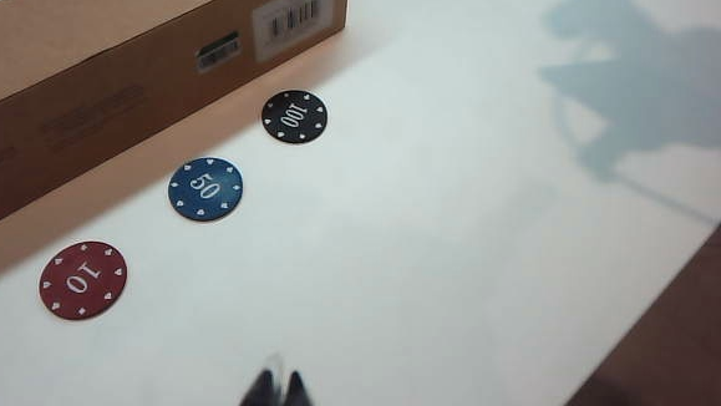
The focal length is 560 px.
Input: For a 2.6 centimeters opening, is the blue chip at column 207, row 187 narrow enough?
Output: no
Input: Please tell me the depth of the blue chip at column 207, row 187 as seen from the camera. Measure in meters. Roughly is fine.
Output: 0.30 meters
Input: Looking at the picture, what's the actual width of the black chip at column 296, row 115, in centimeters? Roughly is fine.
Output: 4 centimeters
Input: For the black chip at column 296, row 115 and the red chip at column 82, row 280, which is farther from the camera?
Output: the black chip
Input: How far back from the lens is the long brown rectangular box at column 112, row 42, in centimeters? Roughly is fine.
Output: 26 centimeters
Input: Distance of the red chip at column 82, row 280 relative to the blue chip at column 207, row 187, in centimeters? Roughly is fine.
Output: 7 centimeters
